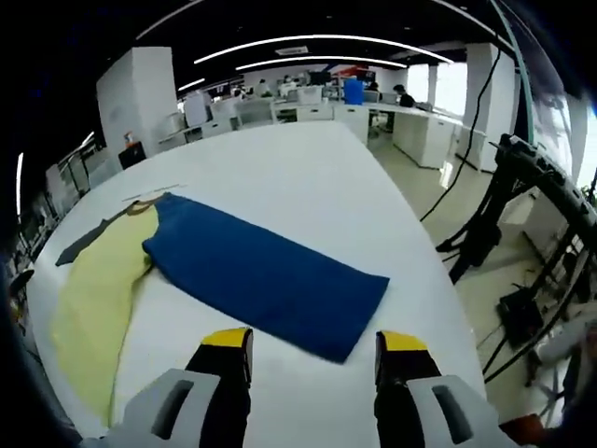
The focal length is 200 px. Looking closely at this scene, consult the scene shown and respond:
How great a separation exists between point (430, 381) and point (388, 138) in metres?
3.941

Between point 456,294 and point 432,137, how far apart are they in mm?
2669

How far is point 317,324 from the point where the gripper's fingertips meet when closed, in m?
0.021

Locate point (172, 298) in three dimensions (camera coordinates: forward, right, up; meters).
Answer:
(0.166, -0.143, -0.062)

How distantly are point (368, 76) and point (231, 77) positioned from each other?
3668 millimetres

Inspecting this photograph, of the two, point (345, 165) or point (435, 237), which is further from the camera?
point (435, 237)

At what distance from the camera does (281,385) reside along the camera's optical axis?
11.3cm

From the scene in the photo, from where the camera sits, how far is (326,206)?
268mm

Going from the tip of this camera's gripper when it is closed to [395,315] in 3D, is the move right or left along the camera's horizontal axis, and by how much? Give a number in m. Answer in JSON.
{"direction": "right", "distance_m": 0.060}

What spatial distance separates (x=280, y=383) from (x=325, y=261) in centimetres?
11.8

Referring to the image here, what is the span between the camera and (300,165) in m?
0.383

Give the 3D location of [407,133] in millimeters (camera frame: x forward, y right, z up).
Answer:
(2360, 1460, 1550)

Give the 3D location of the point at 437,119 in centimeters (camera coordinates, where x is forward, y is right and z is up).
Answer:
(175.8, 163.8, 151.6)

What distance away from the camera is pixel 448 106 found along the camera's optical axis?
286.7 centimetres

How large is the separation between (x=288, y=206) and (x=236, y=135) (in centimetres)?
65.0

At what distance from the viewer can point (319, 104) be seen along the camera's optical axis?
1.814 metres

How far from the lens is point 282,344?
0.135 m

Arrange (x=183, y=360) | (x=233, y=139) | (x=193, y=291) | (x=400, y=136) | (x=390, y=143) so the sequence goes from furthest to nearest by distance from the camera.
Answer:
1. (x=390, y=143)
2. (x=400, y=136)
3. (x=233, y=139)
4. (x=193, y=291)
5. (x=183, y=360)

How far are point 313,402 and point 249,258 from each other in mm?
150

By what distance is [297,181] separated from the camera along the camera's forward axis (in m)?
0.331

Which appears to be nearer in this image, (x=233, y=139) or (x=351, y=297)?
(x=351, y=297)

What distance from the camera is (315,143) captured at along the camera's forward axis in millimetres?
499

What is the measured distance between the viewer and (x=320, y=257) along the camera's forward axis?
196 millimetres

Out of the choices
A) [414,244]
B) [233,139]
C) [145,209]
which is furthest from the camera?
[233,139]

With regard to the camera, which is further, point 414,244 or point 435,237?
point 435,237

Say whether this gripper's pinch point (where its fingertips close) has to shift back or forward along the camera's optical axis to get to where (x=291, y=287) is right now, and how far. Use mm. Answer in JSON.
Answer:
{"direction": "forward", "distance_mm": 44}

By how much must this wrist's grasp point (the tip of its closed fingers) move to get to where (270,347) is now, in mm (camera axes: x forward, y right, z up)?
(6, -40, -28)
